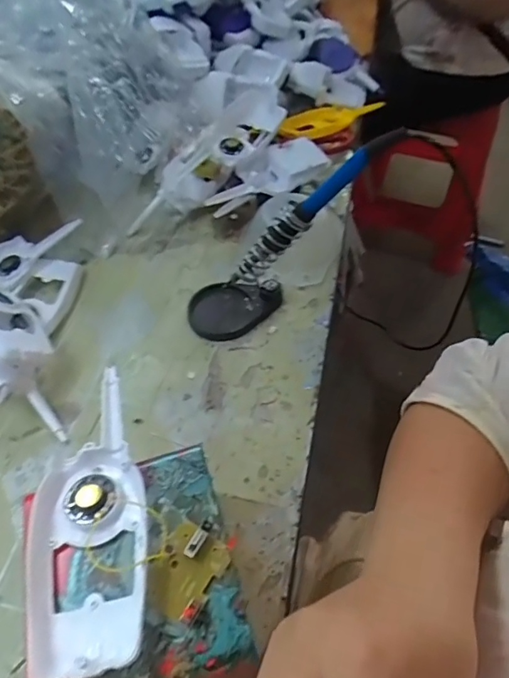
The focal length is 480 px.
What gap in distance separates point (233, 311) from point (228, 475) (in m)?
0.17

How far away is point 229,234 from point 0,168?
0.24 meters

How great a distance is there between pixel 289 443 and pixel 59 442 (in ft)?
0.62

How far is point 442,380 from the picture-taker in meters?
0.34

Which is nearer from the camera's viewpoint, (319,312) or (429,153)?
(319,312)

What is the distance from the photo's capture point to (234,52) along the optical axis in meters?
0.68

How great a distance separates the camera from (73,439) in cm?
40.2

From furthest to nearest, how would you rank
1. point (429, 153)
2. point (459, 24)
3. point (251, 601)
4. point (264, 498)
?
point (429, 153), point (459, 24), point (264, 498), point (251, 601)

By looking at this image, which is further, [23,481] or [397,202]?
[397,202]

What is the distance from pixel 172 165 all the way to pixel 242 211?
0.319ft

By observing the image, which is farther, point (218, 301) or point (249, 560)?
point (218, 301)

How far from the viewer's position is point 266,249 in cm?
41.5

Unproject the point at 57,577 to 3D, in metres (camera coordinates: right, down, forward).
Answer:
(-0.103, 0.125, 0.252)

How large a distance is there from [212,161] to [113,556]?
42.5 cm

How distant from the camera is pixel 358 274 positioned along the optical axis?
2.449 ft

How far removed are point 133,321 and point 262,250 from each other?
0.490 ft

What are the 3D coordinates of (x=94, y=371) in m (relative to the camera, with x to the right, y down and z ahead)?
(-0.146, 0.030, 0.438)

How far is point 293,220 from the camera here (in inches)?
15.35

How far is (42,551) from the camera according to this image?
0.826 ft

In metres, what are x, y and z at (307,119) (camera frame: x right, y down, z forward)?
(0.072, -0.296, 0.650)

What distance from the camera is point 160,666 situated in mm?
227

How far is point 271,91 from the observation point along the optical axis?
607mm

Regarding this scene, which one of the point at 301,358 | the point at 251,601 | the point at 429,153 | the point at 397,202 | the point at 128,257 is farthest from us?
the point at 429,153
